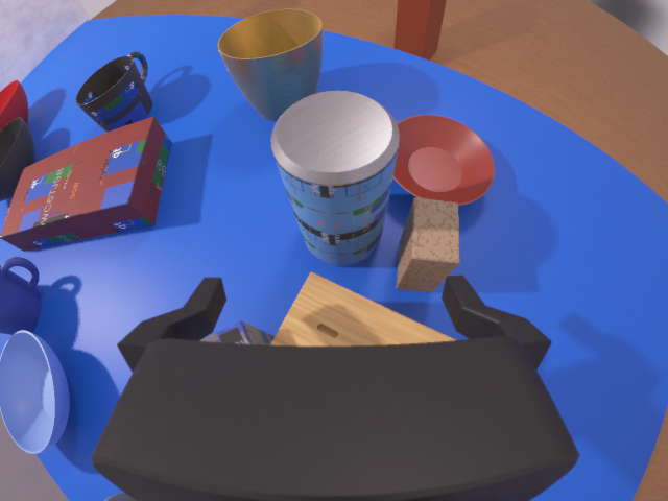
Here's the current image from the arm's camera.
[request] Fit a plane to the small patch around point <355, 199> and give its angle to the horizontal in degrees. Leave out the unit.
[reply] 90
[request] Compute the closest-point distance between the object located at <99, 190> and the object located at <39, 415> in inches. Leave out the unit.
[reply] 4
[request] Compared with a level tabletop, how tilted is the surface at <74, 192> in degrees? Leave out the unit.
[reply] 0
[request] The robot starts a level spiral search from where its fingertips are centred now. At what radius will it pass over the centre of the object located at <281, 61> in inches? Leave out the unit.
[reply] 10
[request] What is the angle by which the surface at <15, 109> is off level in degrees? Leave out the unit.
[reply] 78
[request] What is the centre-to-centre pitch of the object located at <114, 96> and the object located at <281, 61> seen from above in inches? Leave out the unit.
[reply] 9
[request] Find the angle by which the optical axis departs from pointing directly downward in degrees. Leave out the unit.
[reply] 22
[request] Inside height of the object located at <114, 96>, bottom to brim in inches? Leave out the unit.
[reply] 3
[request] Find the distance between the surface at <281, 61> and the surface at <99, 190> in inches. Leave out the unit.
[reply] 8
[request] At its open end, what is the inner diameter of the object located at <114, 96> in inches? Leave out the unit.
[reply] 3
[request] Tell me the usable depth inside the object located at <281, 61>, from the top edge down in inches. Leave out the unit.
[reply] 4
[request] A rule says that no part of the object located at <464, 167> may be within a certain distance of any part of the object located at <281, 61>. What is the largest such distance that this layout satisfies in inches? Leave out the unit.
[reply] 4
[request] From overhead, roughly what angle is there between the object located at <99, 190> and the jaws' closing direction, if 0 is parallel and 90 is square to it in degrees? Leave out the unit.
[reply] 5
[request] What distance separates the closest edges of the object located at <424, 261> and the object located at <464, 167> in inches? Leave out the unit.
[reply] 1
